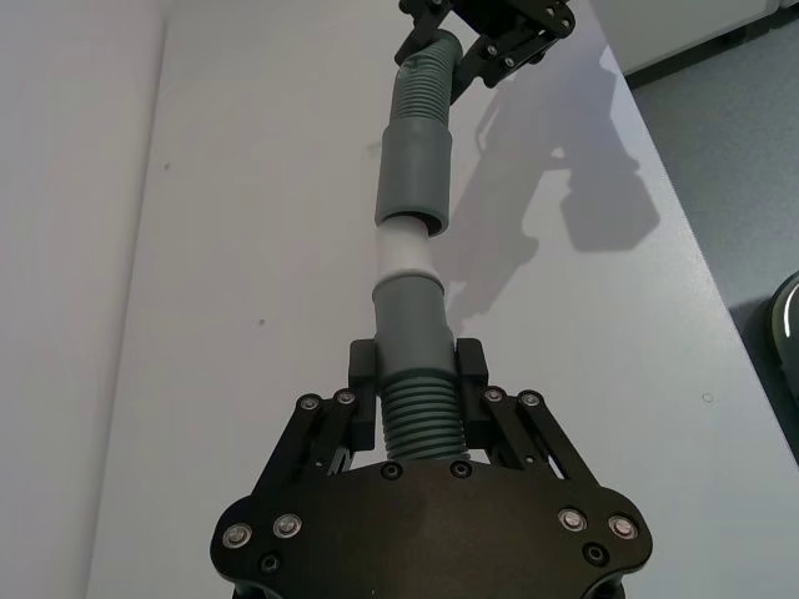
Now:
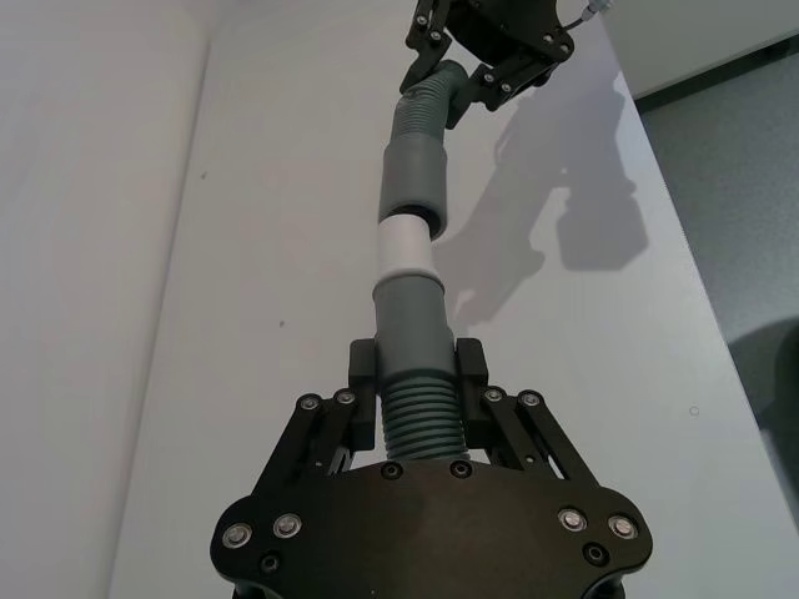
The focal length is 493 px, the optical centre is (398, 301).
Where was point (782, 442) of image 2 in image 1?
hidden
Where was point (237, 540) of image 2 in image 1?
on the gripper
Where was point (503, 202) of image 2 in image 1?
[493, 187]
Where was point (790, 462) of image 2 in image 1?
hidden
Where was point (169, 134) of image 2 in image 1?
[126, 121]
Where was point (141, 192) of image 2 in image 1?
[98, 184]
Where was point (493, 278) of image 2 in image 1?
[486, 268]
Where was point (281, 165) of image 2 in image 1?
[251, 153]
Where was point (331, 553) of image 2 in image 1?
on the gripper
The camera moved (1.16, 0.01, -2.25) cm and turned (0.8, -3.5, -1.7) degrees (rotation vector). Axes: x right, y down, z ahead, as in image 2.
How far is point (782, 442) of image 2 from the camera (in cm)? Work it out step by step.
Same point in image 1: hidden, so can't triangulate
Estimated depth ≈ 80.7 cm
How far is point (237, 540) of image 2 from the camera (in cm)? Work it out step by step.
Same point in image 1: it moves with the camera, so can't triangulate
Estimated depth ≈ 10.1 cm
